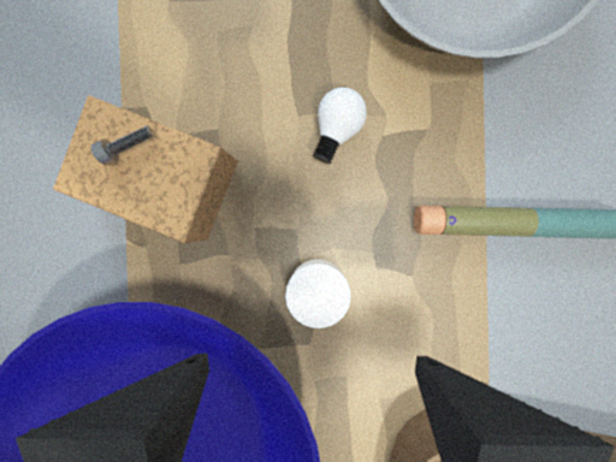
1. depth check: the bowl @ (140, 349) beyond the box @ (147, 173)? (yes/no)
Yes
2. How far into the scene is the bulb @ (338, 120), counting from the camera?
0.161 m
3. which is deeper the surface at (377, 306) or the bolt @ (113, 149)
The surface at (377, 306)
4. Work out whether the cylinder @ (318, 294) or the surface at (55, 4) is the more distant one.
The surface at (55, 4)
